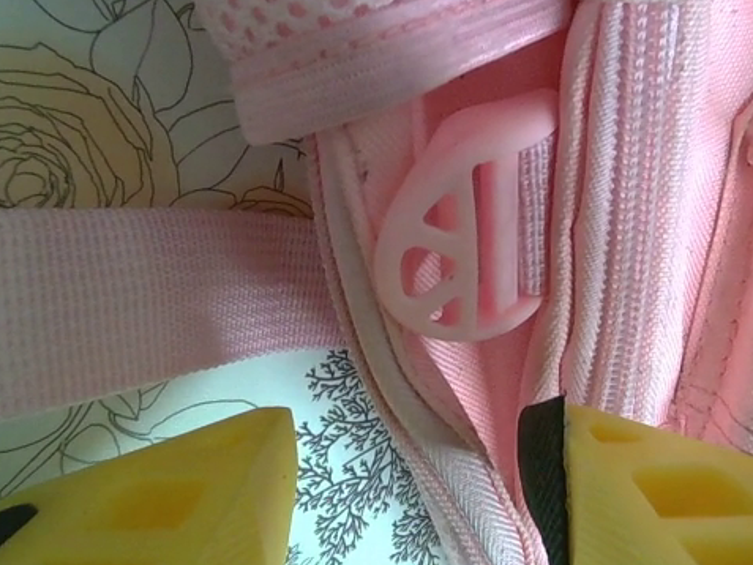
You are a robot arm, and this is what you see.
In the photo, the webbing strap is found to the left of the gripper.
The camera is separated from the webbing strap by nine centimetres.
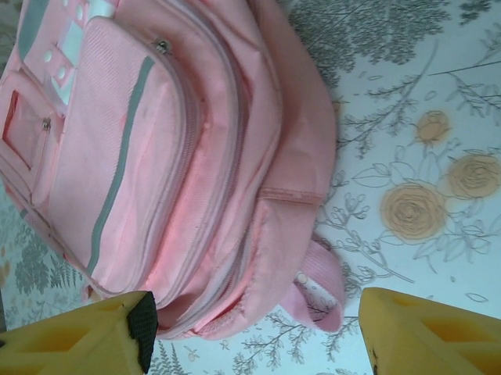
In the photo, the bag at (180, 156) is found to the left of the gripper.
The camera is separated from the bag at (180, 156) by twenty centimetres.
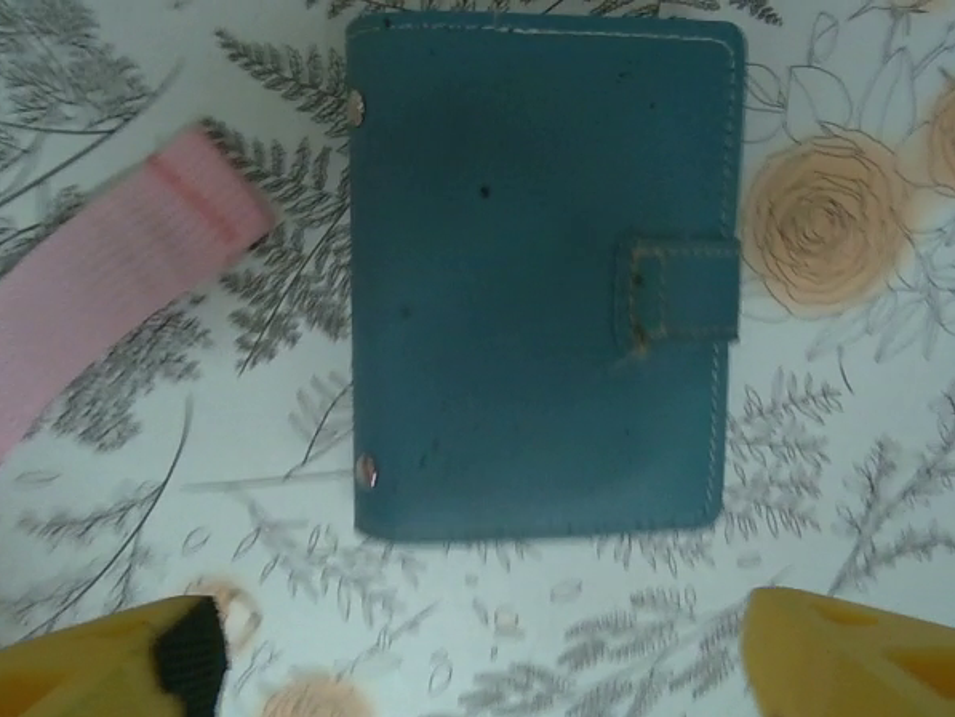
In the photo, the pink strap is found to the left of the gripper.
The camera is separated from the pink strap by fourteen centimetres.
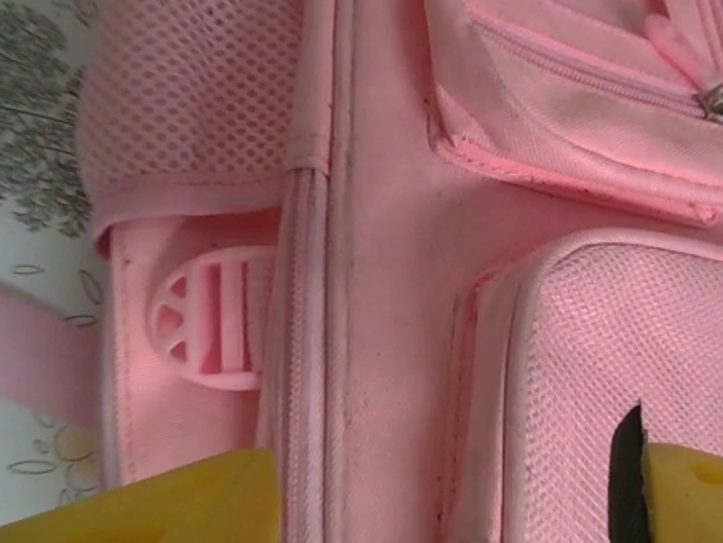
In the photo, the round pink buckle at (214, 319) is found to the left of the gripper.
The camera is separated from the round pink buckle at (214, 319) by fifteen centimetres.
